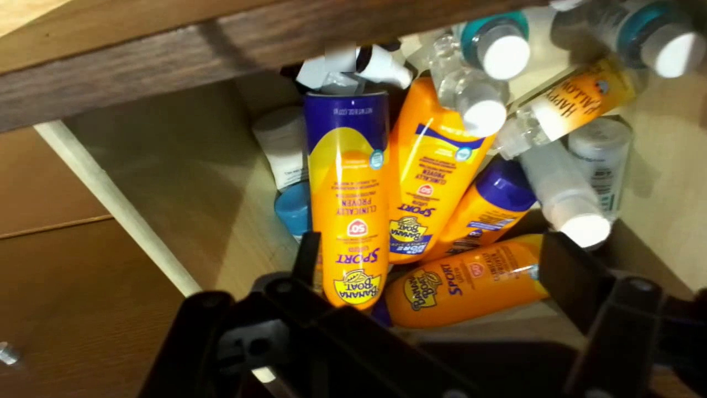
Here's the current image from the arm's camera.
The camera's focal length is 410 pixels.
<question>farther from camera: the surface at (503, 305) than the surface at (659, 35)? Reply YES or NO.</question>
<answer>YES</answer>
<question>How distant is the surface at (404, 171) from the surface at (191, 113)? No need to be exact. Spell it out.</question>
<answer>Fifteen centimetres</answer>
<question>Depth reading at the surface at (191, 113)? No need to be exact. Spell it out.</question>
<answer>Twenty-four centimetres</answer>
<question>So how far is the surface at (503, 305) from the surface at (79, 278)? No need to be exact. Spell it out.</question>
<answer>Thirty-nine centimetres</answer>
